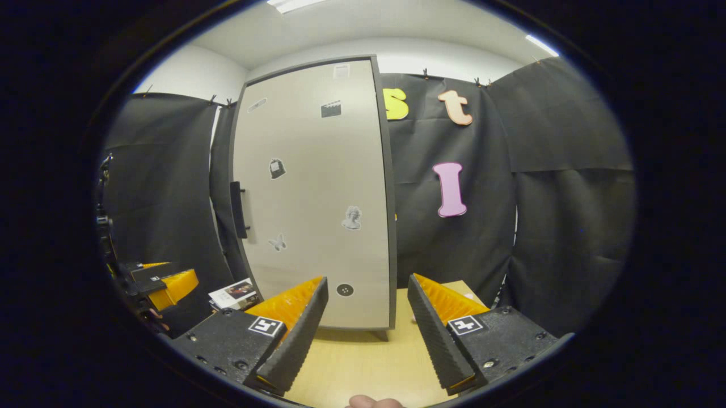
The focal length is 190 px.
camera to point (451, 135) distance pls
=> Roughly 84.6cm
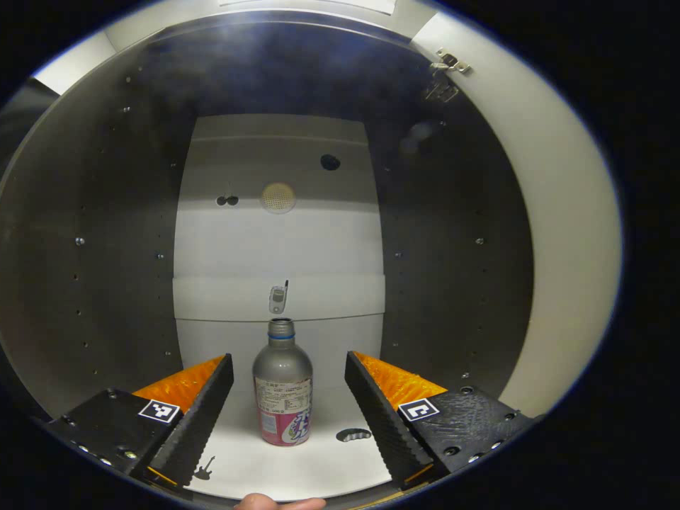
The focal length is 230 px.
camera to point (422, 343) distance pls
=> Roughly 25.3cm
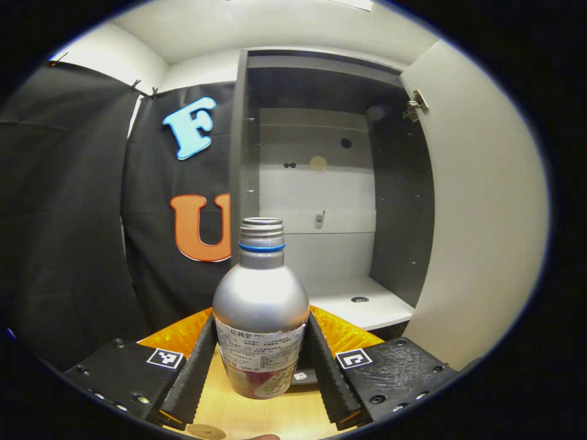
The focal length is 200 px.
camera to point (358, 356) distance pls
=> Roughly 6.5cm
